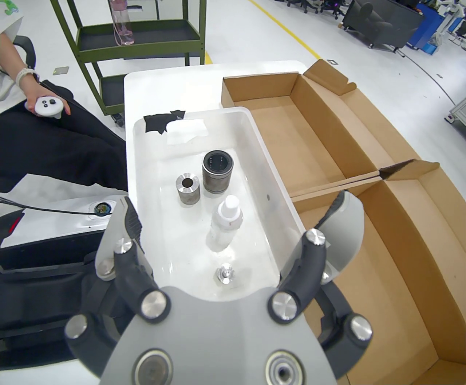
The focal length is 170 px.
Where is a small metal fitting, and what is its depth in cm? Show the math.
Pixel: (224, 274)
Opposite edges: (218, 280), (231, 267)
Size in pixels = √((231 - 218)² + (280 - 267)²) = 18 px
Actual size ≈ 2.7 cm
Distance = focal length · actual size / size in pixels = 170 · 2.7 / 18 = 25.5 cm
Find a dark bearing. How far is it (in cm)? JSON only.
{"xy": [216, 172], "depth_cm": 27.1}
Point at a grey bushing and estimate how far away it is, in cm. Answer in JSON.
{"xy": [187, 187], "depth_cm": 29.3}
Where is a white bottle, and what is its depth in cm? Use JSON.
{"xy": [226, 222], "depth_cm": 19.5}
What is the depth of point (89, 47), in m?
0.816
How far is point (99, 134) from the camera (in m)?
0.568
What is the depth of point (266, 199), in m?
0.287
